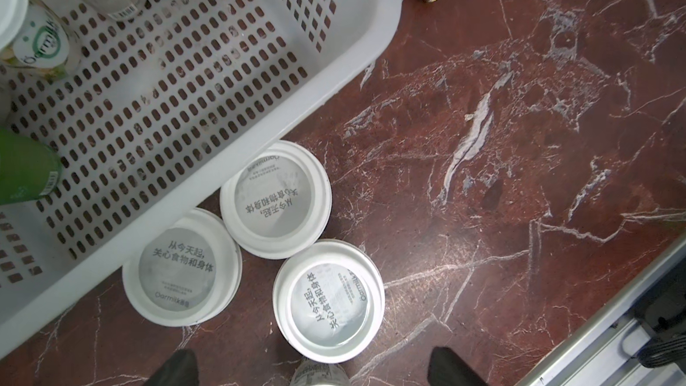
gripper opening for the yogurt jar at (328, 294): 7cm
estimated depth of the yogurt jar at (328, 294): 19cm
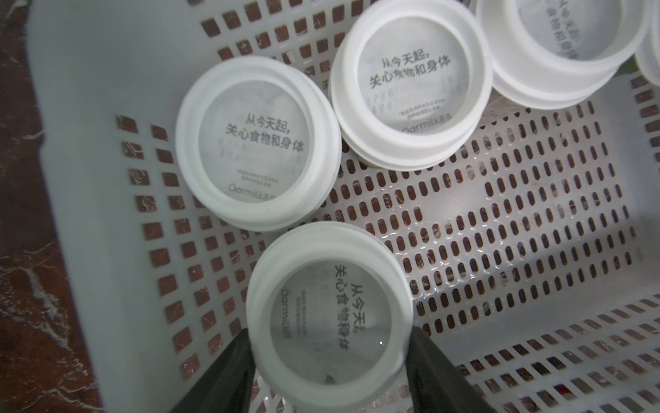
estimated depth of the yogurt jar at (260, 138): 10cm
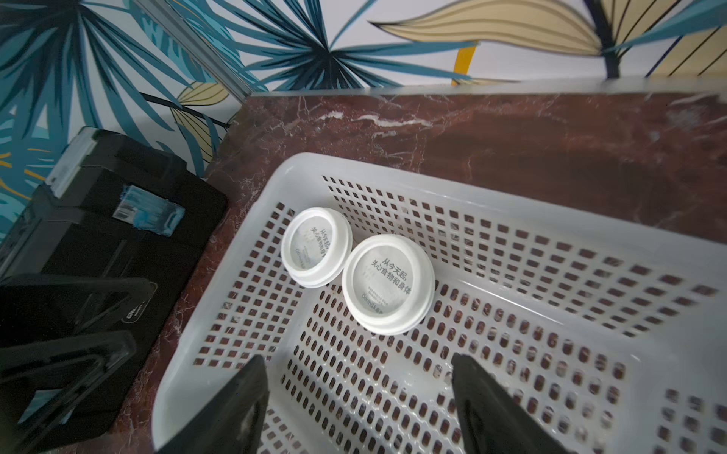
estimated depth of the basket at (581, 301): 17cm
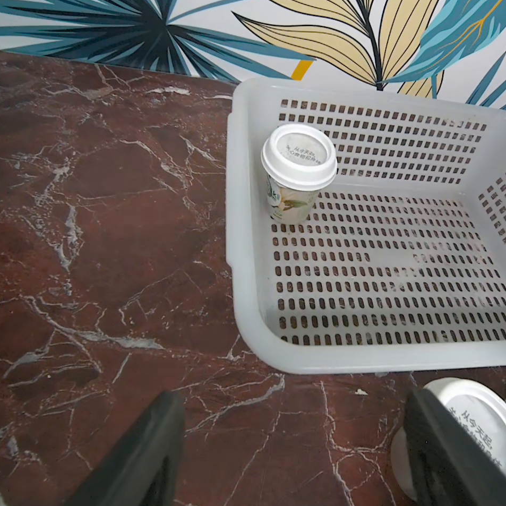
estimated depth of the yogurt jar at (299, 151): 35cm
